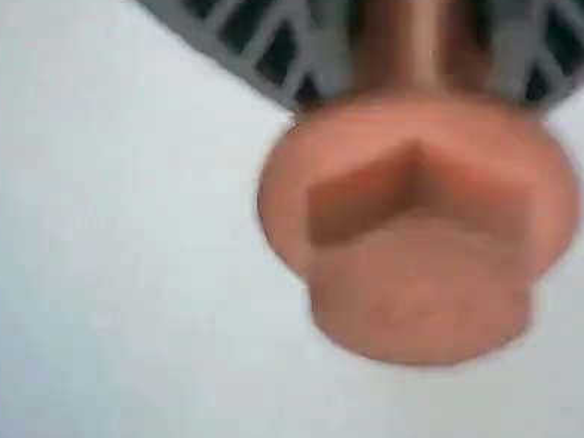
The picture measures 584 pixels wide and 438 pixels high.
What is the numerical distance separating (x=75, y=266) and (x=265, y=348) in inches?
2.05

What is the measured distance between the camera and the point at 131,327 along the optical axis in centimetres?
16.9

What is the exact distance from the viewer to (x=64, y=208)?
0.16m

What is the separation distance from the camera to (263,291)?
0.16m

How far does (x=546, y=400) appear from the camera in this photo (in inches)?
6.91

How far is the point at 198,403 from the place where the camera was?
178 millimetres

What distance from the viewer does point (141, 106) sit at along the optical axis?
0.15 metres

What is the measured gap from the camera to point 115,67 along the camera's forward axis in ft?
0.47

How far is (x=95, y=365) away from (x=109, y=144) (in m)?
0.06

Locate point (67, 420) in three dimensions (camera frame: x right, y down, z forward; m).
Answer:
(-0.063, 0.057, 0.182)

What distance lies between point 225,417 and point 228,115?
0.08 metres

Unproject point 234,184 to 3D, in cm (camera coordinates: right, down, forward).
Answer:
(-1.3, -0.8, 15.3)

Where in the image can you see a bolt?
[418, 227]

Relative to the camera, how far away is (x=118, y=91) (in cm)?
14.5
